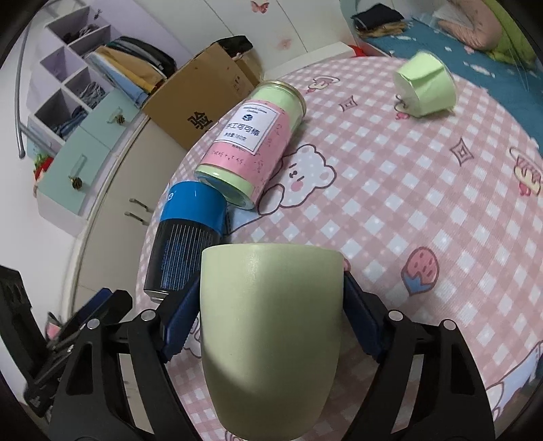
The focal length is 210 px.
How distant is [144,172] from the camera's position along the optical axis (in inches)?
33.26

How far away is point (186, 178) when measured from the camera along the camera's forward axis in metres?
0.335

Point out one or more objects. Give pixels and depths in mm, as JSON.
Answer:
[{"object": "desk", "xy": [424, 210], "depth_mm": 122}]

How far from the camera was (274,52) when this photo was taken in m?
1.158

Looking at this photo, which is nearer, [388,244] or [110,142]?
[388,244]

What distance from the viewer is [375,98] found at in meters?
0.194

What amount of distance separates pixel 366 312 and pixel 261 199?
16.0 cm

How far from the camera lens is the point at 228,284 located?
75 mm

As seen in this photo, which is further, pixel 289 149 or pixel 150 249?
pixel 150 249

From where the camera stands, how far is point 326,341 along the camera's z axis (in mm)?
76

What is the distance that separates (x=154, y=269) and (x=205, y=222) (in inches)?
2.39

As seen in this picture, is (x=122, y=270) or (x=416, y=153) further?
(x=122, y=270)

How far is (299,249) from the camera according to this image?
0.250ft

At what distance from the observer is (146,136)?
871 mm

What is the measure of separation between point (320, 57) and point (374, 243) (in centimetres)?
138.8

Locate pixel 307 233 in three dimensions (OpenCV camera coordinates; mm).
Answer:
(28, 12, 167)

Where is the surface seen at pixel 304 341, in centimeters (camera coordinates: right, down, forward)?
(1.3, 4.8, 7.1)

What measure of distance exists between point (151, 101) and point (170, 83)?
157mm
